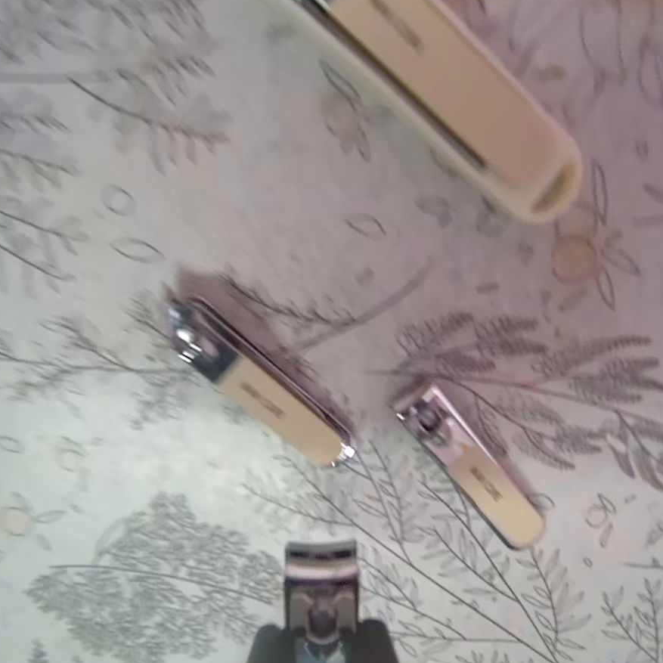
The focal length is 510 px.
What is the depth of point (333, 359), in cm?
13.3
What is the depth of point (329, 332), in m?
0.13
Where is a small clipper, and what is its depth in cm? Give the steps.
Location: (218, 352)
Opposite edges: (168, 308), (341, 461)
Span in pixels = sqrt((341 - 168)**2 + (461 - 308)**2) = 231 px
Actual span ~ 5.8 cm
Depth = focal length * actual span / span in pixels = 510 * 5.8 / 231 = 12.8 cm
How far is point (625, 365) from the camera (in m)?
0.13
